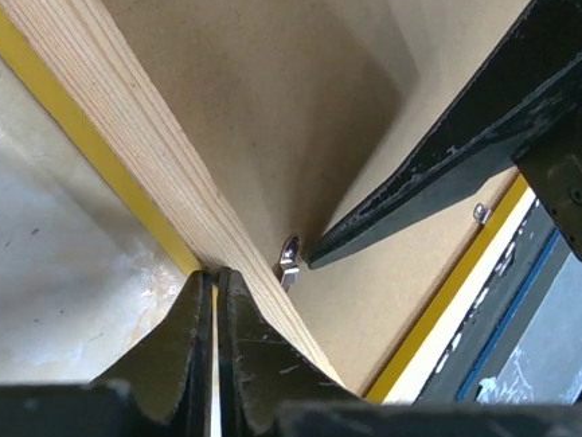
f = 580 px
> Which is farther away in this picture, the spot at (426, 222) or the spot at (45, 211)?
A: the spot at (45, 211)
B: the spot at (426, 222)
B
> Which is farther away in this picture, the spot at (73, 214) or the spot at (549, 385)?
A: the spot at (549, 385)
B: the spot at (73, 214)
A
> Which is farther away in this picture, the spot at (531, 147) or the spot at (266, 71)?
A: the spot at (266, 71)
B: the spot at (531, 147)
B
> How far does the spot at (559, 86) lie from the point of view of this shot?
A: 269mm
B: 81mm
C: 148mm
D: 45mm
C
> Could you work out the distance between the spot at (549, 385) and the spot at (559, 86)?
A: 311mm
B: 1051mm
C: 572mm
C
